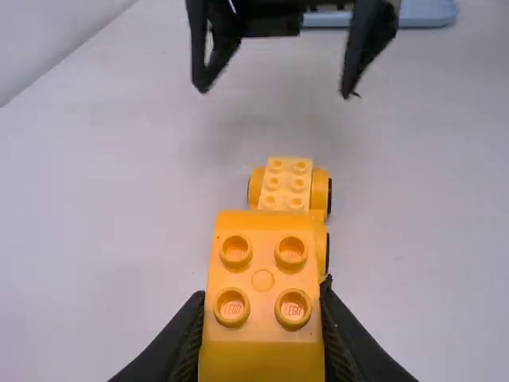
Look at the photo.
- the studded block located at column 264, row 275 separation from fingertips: 0.012 m
